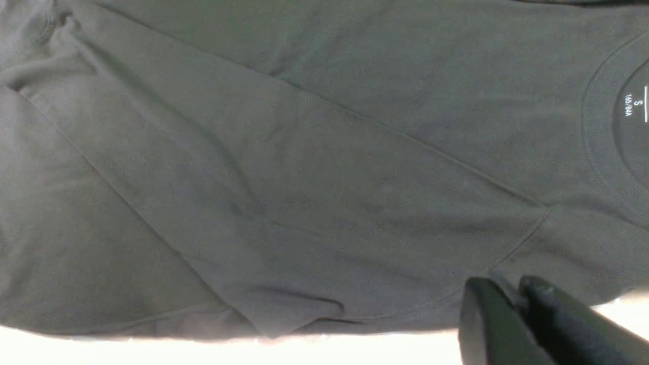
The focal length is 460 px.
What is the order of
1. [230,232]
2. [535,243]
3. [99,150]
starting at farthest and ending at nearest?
[99,150] > [230,232] > [535,243]

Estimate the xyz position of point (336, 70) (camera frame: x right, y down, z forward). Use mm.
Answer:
(3, -102, 390)

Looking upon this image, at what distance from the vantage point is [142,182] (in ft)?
1.24

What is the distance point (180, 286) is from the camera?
0.34m

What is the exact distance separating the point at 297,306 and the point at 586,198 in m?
0.21

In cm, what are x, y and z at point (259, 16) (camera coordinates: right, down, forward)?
(-6.7, -15.9, 42.1)

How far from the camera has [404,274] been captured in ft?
1.06

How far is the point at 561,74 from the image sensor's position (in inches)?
14.06

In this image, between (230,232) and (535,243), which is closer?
(535,243)

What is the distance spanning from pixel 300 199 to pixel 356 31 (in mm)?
160

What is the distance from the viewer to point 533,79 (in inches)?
14.15

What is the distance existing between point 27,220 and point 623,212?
45.8cm

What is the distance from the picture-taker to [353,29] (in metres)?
0.40

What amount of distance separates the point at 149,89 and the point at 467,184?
0.29 m

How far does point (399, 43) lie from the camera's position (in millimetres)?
390

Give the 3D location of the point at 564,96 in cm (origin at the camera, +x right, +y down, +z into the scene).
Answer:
(17.5, -7.2, 35.0)

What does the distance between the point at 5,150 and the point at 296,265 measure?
291 mm

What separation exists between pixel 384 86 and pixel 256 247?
165 millimetres

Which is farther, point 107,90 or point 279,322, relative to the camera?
point 107,90

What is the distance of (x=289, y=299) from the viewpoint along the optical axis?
32.3 cm

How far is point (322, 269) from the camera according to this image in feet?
1.09

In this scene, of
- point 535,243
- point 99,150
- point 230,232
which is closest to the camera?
point 535,243

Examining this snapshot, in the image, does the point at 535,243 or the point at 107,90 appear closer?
the point at 535,243
